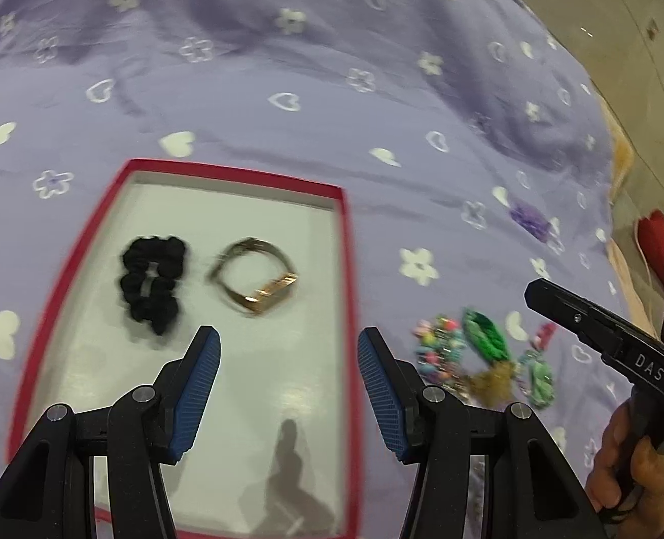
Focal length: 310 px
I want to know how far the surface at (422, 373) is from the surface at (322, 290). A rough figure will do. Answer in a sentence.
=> The distance is about 108 mm.
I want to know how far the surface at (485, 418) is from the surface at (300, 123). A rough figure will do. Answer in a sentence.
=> The distance is about 353 mm.
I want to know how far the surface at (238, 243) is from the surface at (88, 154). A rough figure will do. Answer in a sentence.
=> The distance is about 196 mm.
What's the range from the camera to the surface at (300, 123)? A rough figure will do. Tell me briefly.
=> Roughly 343 mm.
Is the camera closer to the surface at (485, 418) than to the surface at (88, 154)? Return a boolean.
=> True
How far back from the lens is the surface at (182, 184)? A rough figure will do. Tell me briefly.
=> Maybe 265 mm.
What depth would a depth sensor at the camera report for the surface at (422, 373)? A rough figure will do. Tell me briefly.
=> Somewhere near 238 mm.
